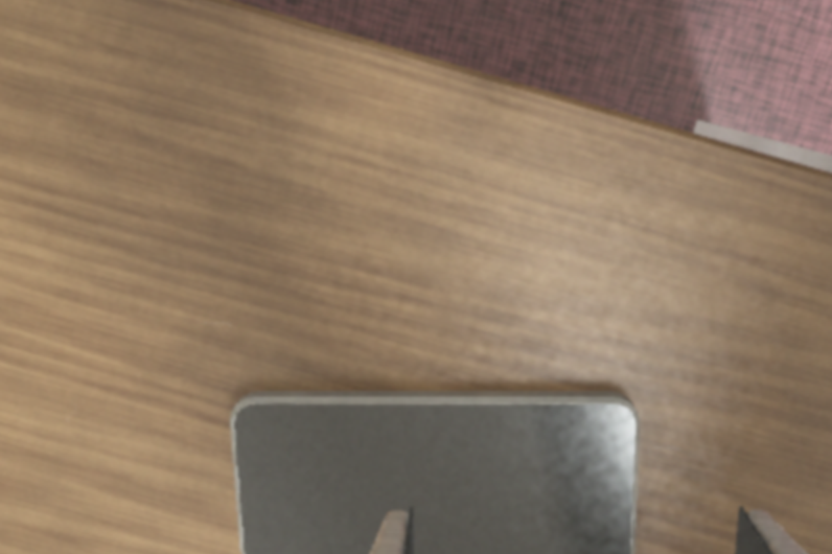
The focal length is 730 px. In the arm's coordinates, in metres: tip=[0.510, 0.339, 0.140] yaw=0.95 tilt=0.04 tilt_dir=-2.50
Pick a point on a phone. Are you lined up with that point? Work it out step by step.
Phone: pixel (445, 462)
Where the gripper would land: (529, 312)
Offset right in the picture ≈ -0.029 m
Offset up in the picture ≈ -0.055 m
Picture right, in the arm's axes = (cos(yaw), sin(yaw)) = (cos(0.95), sin(0.95)) = (0.582, 0.813)
Picture up, in the arm's axes = (-sin(yaw), cos(yaw)) = (-0.813, 0.582)
Move = offset right * picture right + offset up * picture up = -0.029 * (0.582, 0.813) + (-0.055) * (-0.813, 0.582) = (0.028, -0.056) m
Target = tip + move = (0.510, 0.339) + (0.028, -0.056) = (0.538, 0.283) m
Length of the move = sqrt(0.028^2 + (-0.056)^2) = 0.063 m
Lined up (within 0.02 m)? 0.063 >= 0.02, so no
